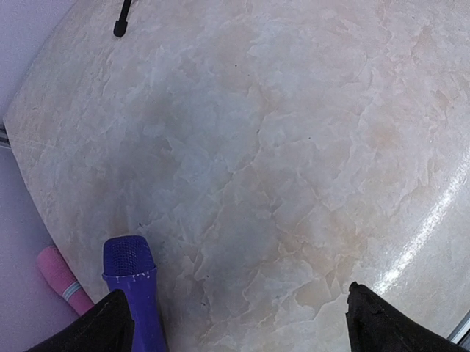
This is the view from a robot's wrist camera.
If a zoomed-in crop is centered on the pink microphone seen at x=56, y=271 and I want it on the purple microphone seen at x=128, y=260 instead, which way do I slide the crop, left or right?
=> Right.
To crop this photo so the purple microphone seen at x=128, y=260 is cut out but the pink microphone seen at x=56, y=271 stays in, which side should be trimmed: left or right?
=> Right.
